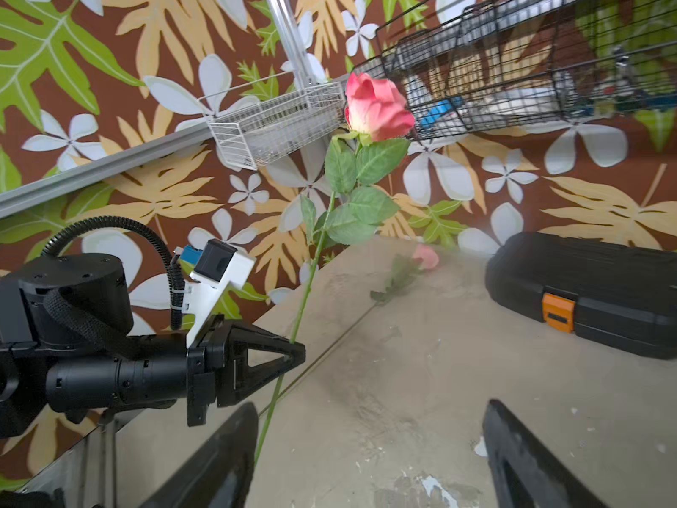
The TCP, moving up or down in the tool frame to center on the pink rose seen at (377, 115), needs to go 0.077 m up.
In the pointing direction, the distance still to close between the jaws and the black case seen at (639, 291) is 0.231 m.
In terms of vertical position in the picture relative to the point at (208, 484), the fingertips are further up.
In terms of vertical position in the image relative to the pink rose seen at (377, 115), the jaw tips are further down.
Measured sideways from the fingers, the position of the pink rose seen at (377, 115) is 0.005 m right.
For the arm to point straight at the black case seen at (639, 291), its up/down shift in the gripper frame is 0.107 m down.
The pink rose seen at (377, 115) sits 0.252 m from the camera.
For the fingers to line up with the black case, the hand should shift 0.328 m right.
